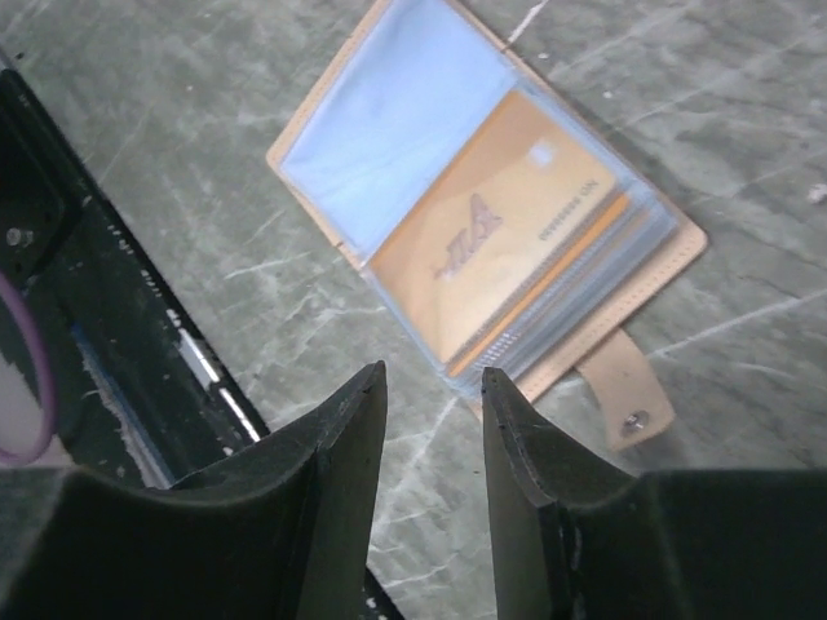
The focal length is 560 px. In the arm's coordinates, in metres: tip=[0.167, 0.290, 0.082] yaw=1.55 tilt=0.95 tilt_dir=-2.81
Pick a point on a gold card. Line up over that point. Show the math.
Gold card: at (521, 193)
Spot straight below the gripper: (519, 357)
Error right in the picture ≈ 0.008 m
Error up in the picture ≈ 0.057 m
Picture right, in the arm's axes = (cos(yaw), sin(yaw)) = (cos(1.55), sin(1.55)) = (0.021, 1.000)
Picture up, in the arm's axes = (-sin(yaw), cos(yaw)) = (-1.000, 0.021)
Move = error right · picture right + error up · picture up = 0.008 · (0.021, 1.000) + 0.057 · (-1.000, 0.021) = (-0.057, 0.009) m
Goal = tip + move = (0.167, 0.290) + (-0.057, 0.009) = (0.110, 0.299) m
Distance to move = √((-0.057)² + 0.009²) = 0.058 m
Lined up before the move (within 0.02 m)? 0.058 ≥ 0.02, so no
